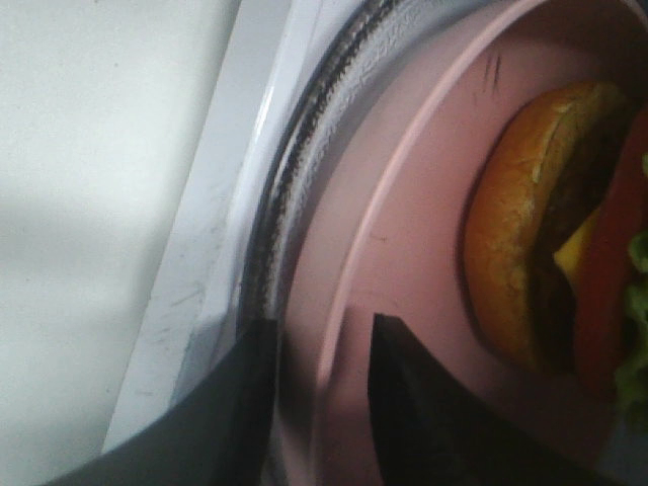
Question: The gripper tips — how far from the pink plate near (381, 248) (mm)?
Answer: 41 millimeters.

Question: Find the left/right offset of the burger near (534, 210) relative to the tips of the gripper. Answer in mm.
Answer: 63 millimeters right.

